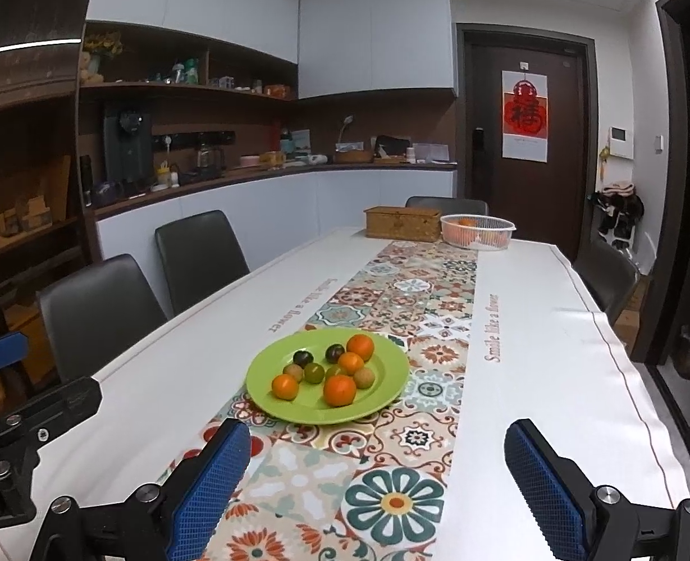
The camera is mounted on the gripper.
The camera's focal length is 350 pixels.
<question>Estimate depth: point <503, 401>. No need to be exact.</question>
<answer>38 centimetres</answer>
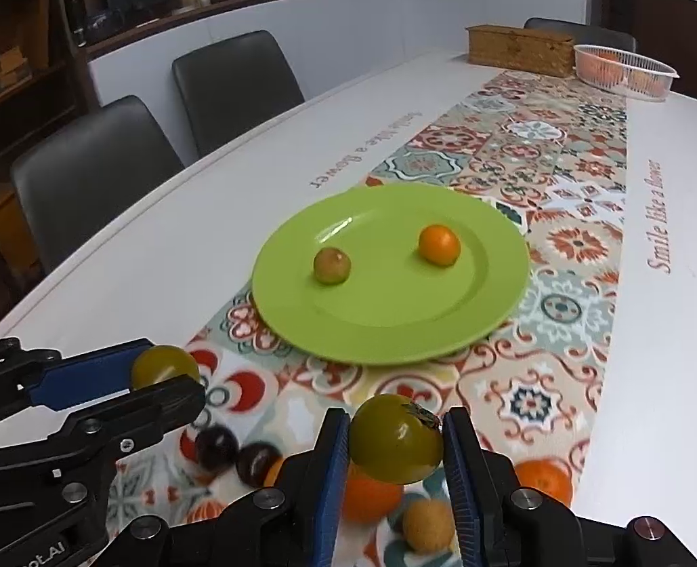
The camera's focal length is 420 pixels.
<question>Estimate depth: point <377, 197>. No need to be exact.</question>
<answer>40 centimetres</answer>
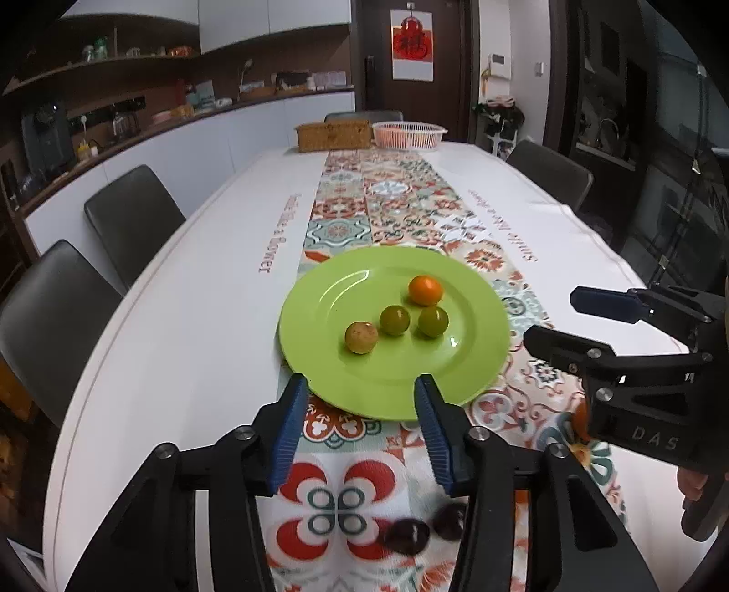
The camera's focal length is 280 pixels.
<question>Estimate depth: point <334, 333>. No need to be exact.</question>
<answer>26 centimetres</answer>
